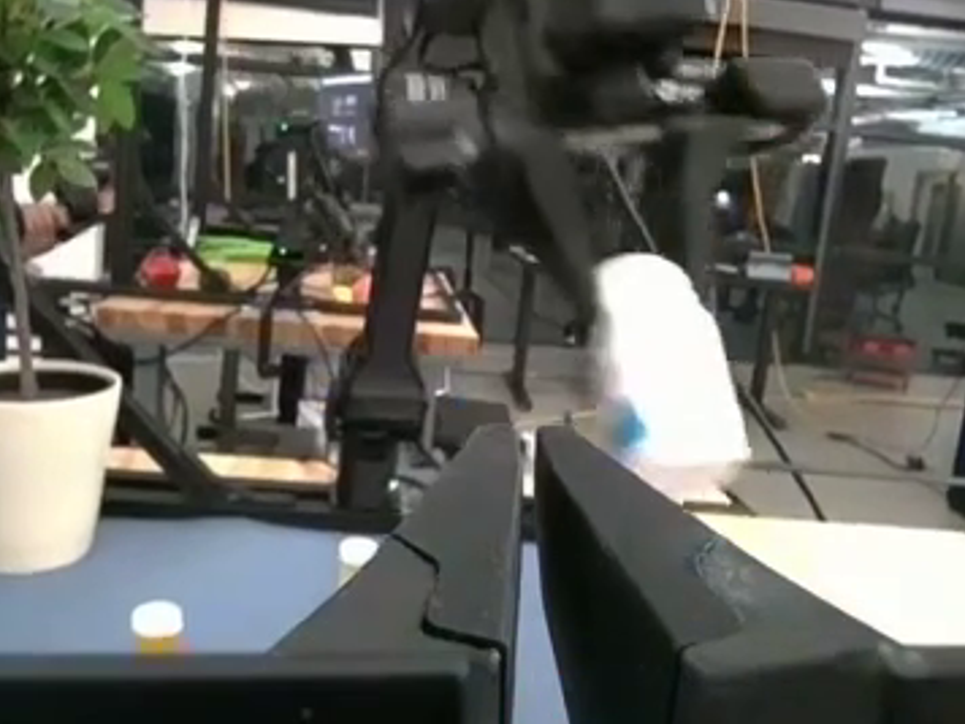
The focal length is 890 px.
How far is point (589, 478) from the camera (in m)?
0.089
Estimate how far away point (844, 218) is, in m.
4.604
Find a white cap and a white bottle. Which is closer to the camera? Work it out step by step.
White cap: pixel (155, 622), depth ~ 50.2 cm
White bottle: pixel (668, 397), depth ~ 30.9 cm
Depths: 30.9 < 50.2
Answer: white bottle
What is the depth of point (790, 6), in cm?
451.3
